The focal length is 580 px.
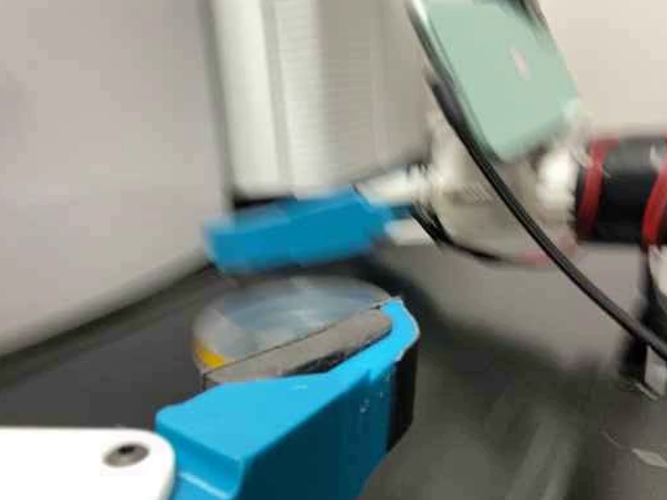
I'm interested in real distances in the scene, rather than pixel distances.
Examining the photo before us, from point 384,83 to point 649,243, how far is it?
12.16 inches

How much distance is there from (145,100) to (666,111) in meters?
0.475

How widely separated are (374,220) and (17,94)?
184mm

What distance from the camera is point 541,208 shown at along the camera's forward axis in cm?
26.9

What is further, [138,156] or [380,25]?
[380,25]

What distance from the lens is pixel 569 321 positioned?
285mm

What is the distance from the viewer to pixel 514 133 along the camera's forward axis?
0.772 ft

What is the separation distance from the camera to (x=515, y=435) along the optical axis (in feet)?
0.664

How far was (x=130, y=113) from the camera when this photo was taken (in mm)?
341

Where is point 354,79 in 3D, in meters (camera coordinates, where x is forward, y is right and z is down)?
(0.449, 0.016, -0.131)

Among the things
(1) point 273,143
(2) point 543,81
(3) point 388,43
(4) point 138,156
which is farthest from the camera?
(3) point 388,43

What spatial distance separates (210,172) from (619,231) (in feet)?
0.864

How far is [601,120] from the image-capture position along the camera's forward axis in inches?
23.00

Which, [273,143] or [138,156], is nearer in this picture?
[138,156]

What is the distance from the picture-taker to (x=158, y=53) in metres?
0.361

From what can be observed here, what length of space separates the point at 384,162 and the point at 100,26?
25.7 cm

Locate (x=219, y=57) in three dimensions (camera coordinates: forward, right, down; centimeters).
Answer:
(41.5, -8.1, -13.7)

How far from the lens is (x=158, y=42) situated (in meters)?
0.361

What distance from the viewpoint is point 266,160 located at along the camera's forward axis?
42.9 cm

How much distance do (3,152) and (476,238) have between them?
229 mm

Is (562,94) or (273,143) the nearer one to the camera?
(562,94)

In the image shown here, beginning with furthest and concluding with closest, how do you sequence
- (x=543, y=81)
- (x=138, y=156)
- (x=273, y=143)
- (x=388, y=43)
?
(x=388, y=43) → (x=273, y=143) → (x=138, y=156) → (x=543, y=81)

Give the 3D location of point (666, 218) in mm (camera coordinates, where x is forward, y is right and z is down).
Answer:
(231, 130, -12)
